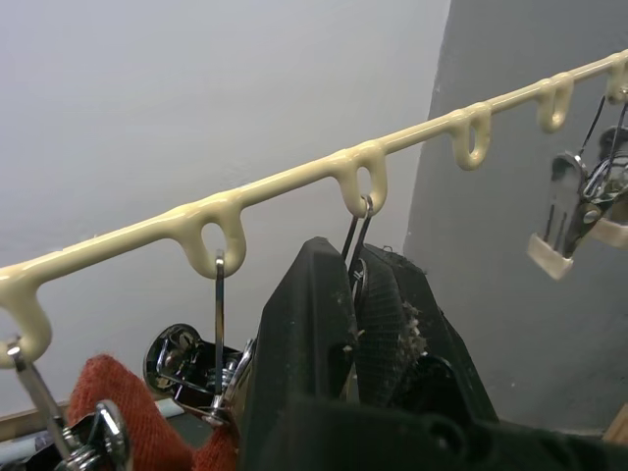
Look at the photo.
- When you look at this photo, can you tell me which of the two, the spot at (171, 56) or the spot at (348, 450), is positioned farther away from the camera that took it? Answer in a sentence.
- It's the spot at (171, 56).
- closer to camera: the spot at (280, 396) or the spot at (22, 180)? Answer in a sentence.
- That would be the spot at (280, 396).
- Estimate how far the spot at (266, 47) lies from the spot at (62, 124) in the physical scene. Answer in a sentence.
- I get 32.8 cm.
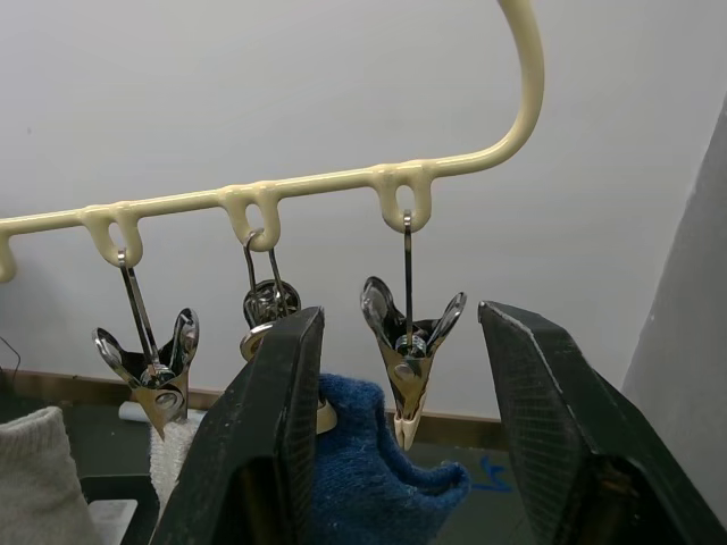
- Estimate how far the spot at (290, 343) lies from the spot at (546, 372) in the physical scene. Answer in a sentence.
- I get 4.4 cm.
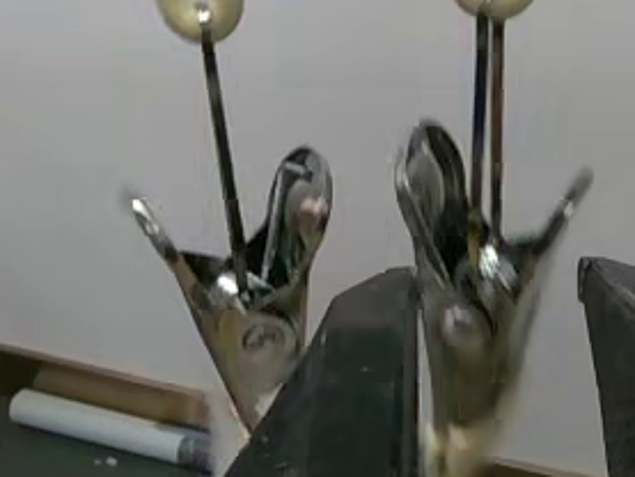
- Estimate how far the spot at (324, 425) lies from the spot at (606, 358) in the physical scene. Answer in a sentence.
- I get 3.4 cm.
